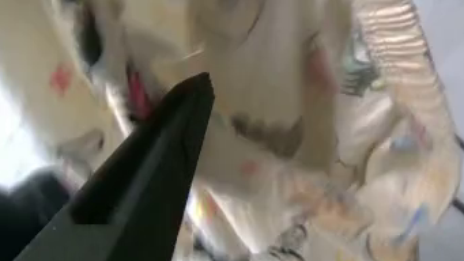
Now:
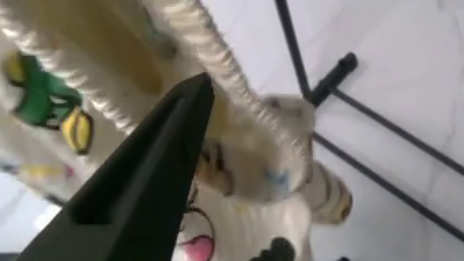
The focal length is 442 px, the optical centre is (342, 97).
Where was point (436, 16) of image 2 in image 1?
out of view
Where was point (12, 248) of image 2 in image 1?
hidden
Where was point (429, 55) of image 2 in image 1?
out of view
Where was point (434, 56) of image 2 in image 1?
out of view
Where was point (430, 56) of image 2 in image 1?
out of view
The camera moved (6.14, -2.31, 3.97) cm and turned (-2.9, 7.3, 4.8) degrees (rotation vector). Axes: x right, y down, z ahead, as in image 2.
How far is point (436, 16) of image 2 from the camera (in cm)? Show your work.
Match in image 1: out of view, so can't triangulate
Depth by eye: about 139.0 cm
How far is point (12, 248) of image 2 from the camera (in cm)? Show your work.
Match in image 1: hidden, so can't triangulate
Depth by eye: about 109.9 cm
